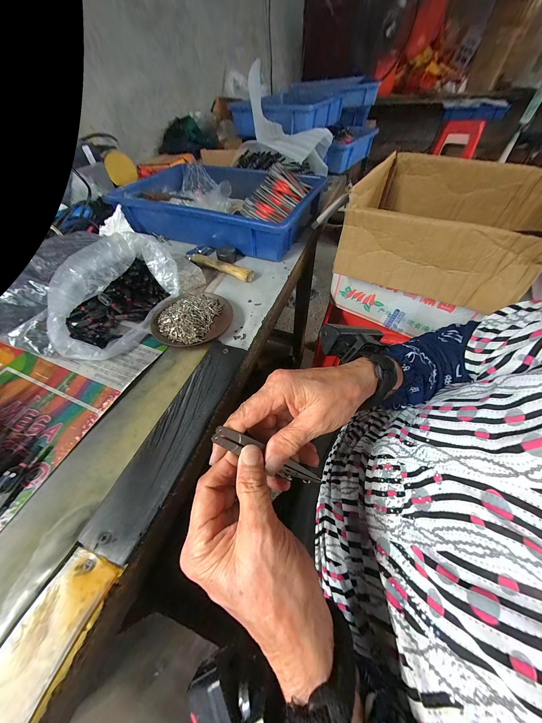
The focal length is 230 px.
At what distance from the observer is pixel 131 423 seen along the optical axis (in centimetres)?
25.2

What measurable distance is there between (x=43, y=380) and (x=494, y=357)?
1.655ft

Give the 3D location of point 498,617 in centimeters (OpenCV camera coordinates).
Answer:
(11.6, 13.0, 11.6)

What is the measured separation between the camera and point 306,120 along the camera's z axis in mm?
686

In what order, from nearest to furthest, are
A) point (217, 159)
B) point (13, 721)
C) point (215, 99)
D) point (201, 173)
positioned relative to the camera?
point (13, 721) → point (201, 173) → point (217, 159) → point (215, 99)

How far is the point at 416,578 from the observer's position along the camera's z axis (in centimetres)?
15.8

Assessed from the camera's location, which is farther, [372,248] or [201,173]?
[201,173]

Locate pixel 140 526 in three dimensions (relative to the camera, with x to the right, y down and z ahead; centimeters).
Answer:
(-10.8, 13.6, 18.9)

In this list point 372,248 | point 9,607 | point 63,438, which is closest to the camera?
point 9,607

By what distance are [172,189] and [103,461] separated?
685 millimetres

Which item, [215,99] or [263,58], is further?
[263,58]

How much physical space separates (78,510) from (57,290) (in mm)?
251

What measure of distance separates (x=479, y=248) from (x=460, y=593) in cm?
39.0

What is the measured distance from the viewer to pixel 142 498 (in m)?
0.199

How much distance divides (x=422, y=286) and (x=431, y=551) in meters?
0.372

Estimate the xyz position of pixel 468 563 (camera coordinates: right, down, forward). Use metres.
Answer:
(0.120, 0.123, 0.139)

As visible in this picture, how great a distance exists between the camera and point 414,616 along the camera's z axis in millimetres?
151

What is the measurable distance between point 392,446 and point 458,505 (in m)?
0.082

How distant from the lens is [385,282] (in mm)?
418

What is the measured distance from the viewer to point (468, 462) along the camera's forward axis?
16.1 cm

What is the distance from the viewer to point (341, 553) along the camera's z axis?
239 mm

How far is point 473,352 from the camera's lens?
0.239 m

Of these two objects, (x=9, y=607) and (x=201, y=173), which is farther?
(x=201, y=173)
